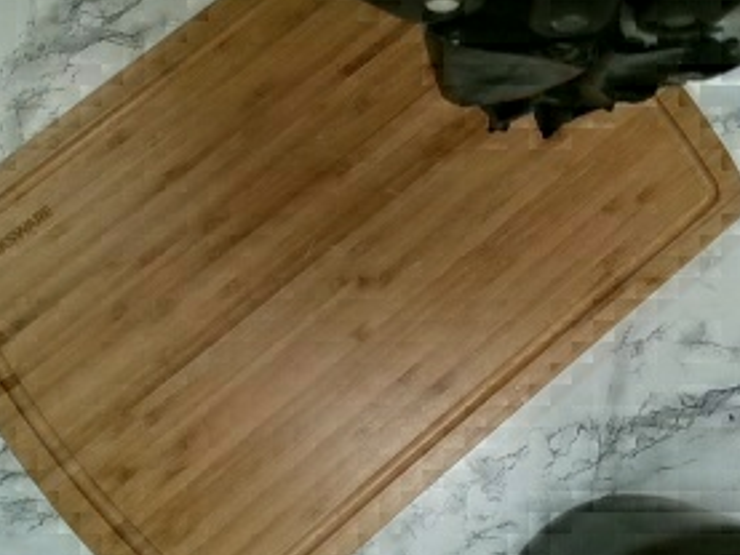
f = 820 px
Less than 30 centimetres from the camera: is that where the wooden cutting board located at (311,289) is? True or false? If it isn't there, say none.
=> False.
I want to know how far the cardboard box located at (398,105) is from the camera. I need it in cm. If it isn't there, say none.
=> none
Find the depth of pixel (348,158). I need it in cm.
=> Roughly 47.5 centimetres.
